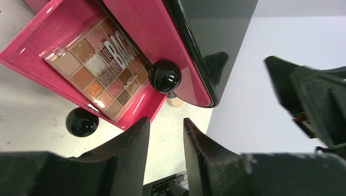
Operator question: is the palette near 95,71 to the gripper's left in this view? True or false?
True.
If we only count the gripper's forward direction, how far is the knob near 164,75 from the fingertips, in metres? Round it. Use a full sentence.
In the pointing direction, the distance still to close between the jaws and the knob near 164,75 is 0.03m.
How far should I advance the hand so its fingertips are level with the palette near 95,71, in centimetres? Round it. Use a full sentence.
The gripper's remaining advance to be level with the palette near 95,71 is 6cm.
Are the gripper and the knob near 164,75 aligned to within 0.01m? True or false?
False.
